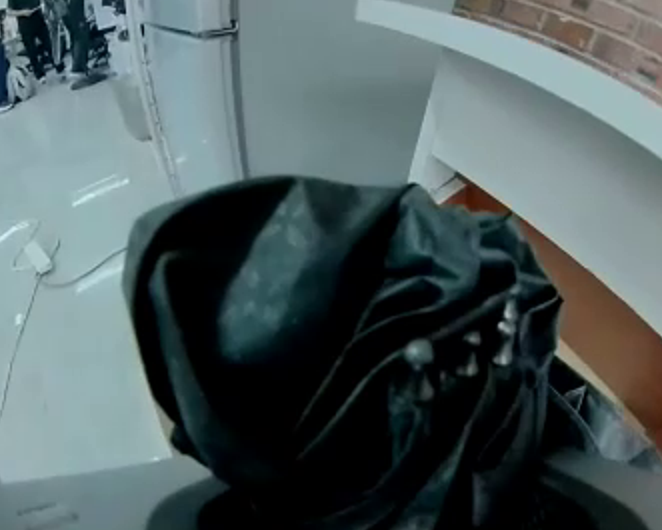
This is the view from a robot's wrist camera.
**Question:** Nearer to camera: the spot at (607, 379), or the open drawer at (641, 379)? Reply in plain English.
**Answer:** Should be the open drawer at (641, 379).

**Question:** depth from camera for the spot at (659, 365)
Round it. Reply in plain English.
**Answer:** 14 cm or so.

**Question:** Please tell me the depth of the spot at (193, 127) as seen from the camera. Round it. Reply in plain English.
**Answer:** The depth is 52 cm.

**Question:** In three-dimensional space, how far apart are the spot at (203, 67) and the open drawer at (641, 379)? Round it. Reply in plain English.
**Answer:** Just about 61 cm.

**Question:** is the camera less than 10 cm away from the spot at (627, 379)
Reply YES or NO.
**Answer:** NO.

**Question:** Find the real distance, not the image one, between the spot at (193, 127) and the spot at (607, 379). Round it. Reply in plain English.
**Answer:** ~69 cm

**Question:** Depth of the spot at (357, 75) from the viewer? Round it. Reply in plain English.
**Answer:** Roughly 55 cm from the viewpoint.

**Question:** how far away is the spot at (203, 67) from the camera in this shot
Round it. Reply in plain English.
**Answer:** Close to 38 cm.

